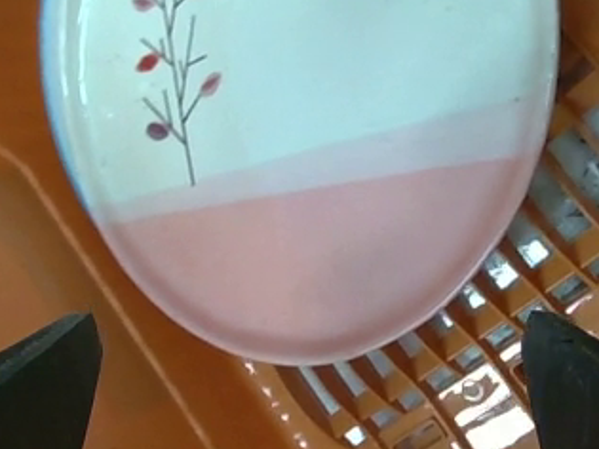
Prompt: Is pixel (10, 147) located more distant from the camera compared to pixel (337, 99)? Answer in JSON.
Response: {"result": true}

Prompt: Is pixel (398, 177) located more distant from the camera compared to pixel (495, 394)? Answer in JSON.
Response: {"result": false}

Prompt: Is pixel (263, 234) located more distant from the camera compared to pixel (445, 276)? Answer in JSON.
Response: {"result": true}

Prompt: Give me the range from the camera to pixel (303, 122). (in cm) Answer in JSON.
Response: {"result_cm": 24.8}

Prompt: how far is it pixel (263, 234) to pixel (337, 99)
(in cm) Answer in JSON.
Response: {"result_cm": 5.5}

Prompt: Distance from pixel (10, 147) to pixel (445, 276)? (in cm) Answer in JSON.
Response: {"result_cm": 20.7}

